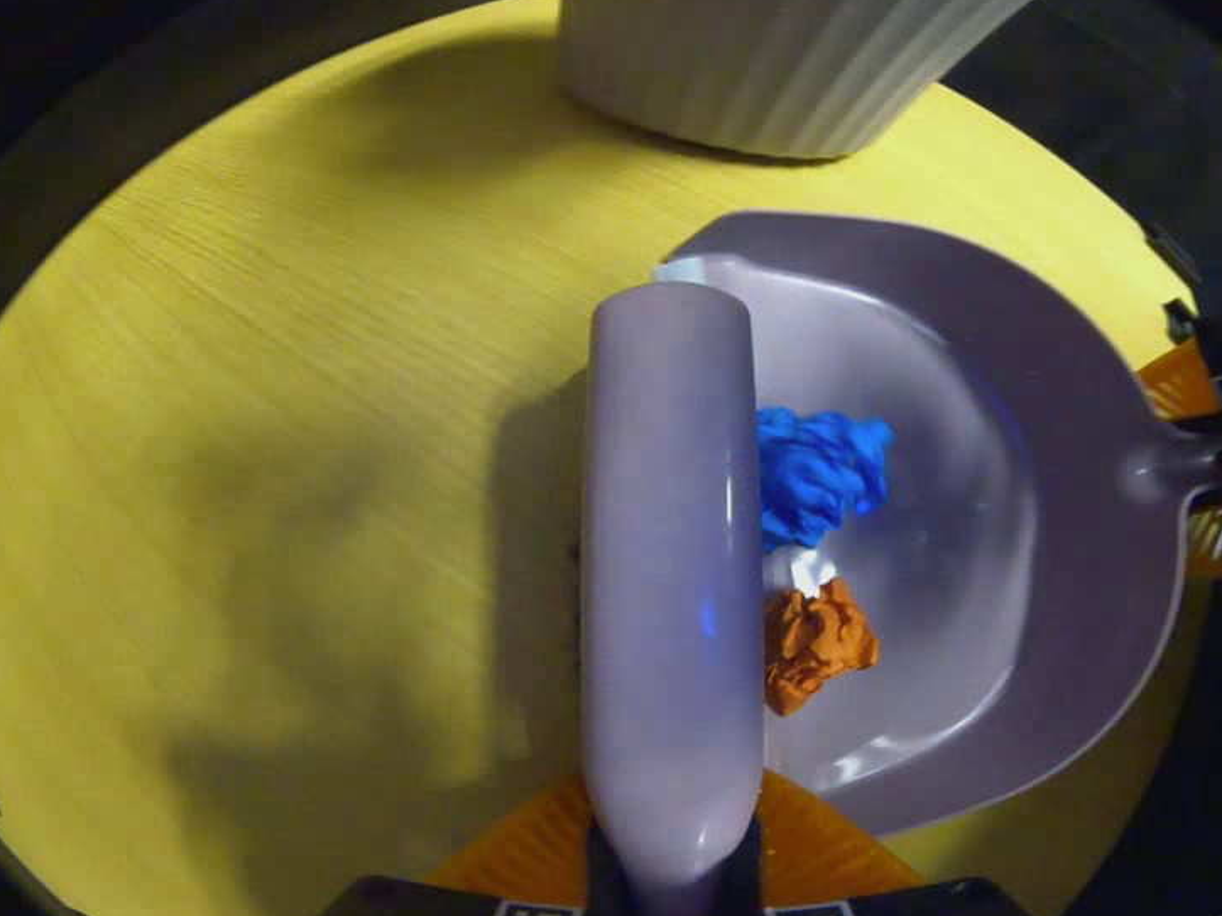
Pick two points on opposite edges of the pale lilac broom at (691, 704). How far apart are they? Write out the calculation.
Physical span ≈ 3.7 cm
Edge pixels: (581, 706), (760, 703)
Span in pixels = sqrt((760 - 581)^2 + (706 - 703)^2) = 179 px
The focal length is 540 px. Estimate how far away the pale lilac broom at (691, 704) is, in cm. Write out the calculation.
Depth = focal length * physical span / span in pixels = 540 * 3.7 / 179 = 11.2 cm
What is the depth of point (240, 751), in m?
0.13
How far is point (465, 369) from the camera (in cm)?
16.1
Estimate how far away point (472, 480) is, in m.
0.16
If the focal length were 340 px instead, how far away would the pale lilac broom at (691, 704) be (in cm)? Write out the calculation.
Depth = focal length * physical span / span in pixels = 340 * 3.7 / 179 = 7.0 cm
